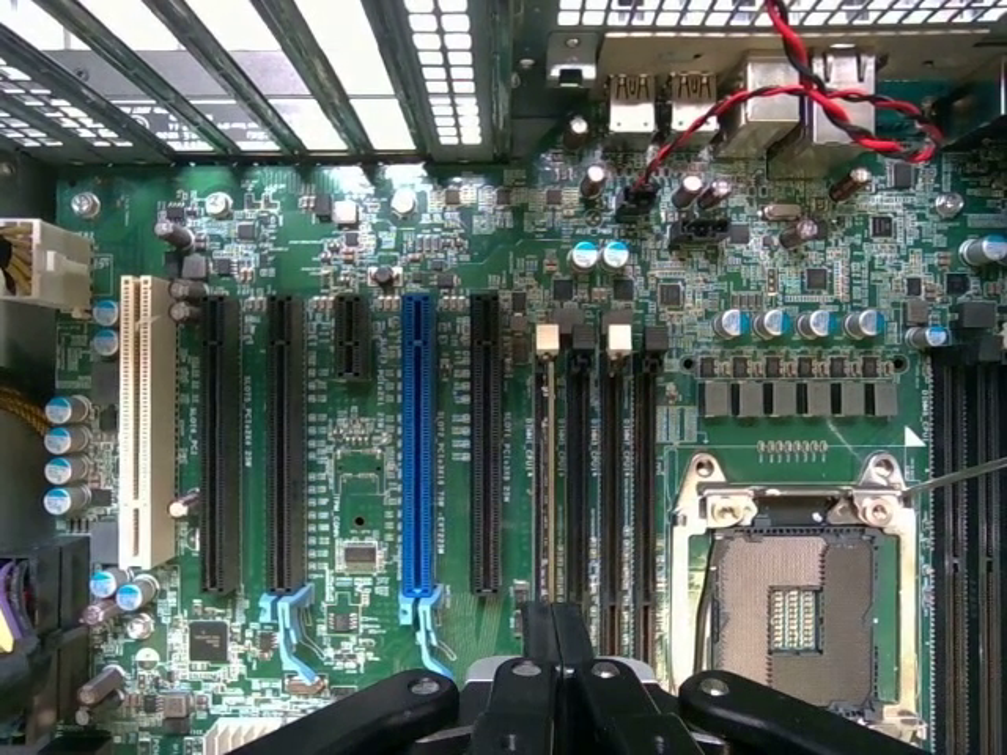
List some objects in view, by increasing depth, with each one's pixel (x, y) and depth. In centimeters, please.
white PCI slot: [147, 431], 18.0 cm
cylindrical capacitor: [856, 180], 18.3 cm
cylindrical capacitor: [718, 191], 18.3 cm
cylindrical capacitor: [689, 187], 18.4 cm
cylindrical capacitor: [801, 232], 18.4 cm
cylindrical capacitor: [63, 439], 18.6 cm
cylindrical capacitor: [70, 469], 18.6 cm
cylindrical capacitor: [930, 337], 18.6 cm
cylindrical capacitor: [584, 255], 18.7 cm
cylindrical capacitor: [73, 408], 18.7 cm
cylindrical capacitor: [867, 323], 18.7 cm
cylindrical capacitor: [992, 249], 18.7 cm
cylindrical capacitor: [774, 323], 18.7 cm
cylindrical capacitor: [729, 324], 18.7 cm
cylindrical capacitor: [142, 589], 18.8 cm
cylindrical capacitor: [812, 324], 18.8 cm
black PCIe slot: [485, 309], 18.8 cm
black PCIe slot: [221, 394], 18.9 cm
cylindrical capacitor: [110, 680], 18.9 cm
black PCIe slot: [285, 464], 19.0 cm

